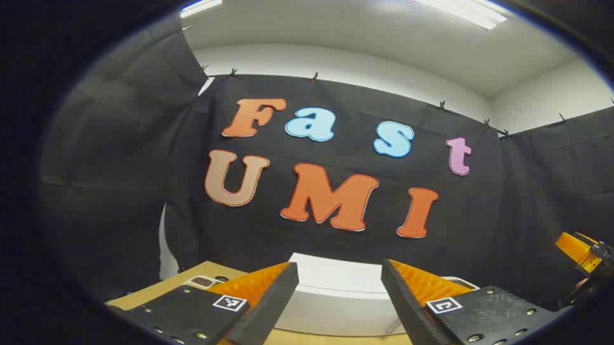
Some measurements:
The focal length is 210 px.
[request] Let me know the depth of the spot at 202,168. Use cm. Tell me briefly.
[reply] About 99.3cm from the camera.
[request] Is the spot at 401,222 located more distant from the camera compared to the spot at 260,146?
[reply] No.
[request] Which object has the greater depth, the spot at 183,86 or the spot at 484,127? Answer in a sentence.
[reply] The spot at 183,86 is deeper.
